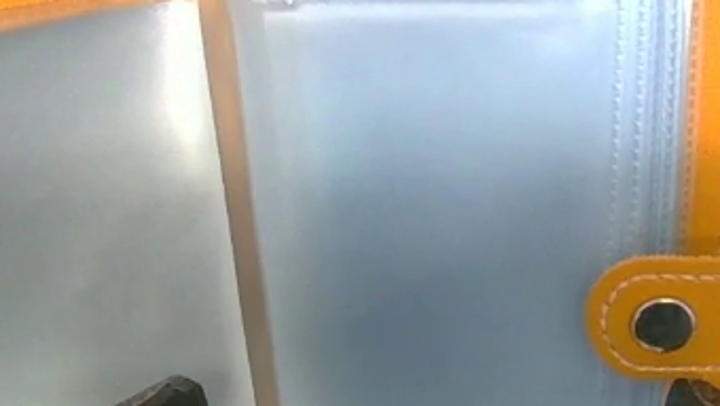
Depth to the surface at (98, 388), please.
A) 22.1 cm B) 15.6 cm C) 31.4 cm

B

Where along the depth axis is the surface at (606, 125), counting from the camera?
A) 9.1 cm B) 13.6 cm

B

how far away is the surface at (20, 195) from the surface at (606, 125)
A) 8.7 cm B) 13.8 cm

A

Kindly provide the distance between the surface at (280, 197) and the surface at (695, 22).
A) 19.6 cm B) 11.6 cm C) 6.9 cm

C

